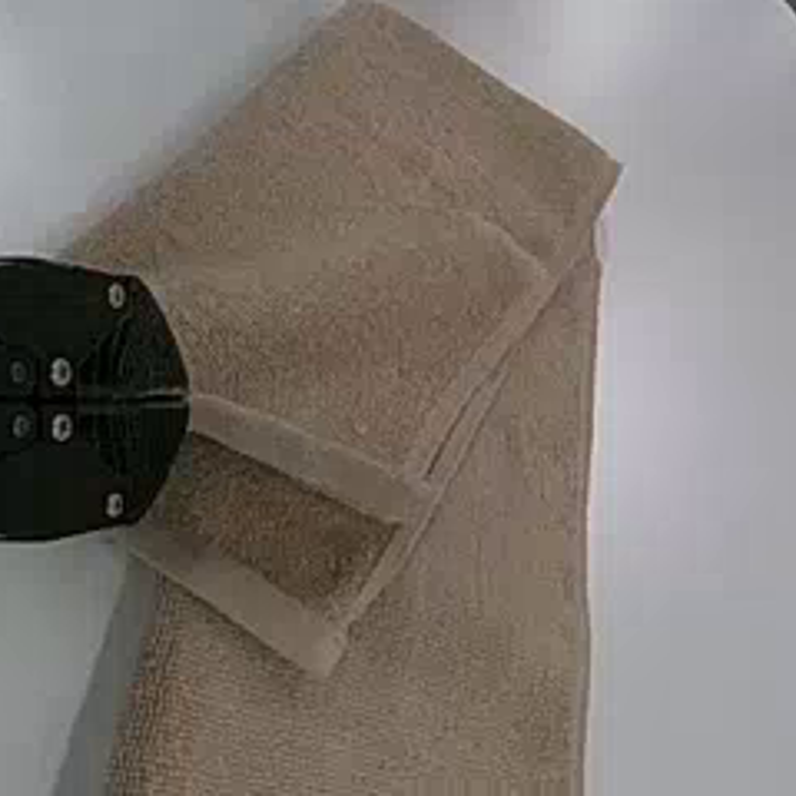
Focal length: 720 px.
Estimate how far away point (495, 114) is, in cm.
37.6
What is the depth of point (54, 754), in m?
0.198
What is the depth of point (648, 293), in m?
0.419
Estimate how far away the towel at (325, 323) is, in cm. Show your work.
Physical size ≈ 16.0 cm
Endpoints: (138, 199), (480, 427)
Apparent size = √((480 - 138)² + (427 - 199)²) = 411 px
Depth = focal length × physical size / apparent size = 720 × 16.0 / 411 = 28.0 cm
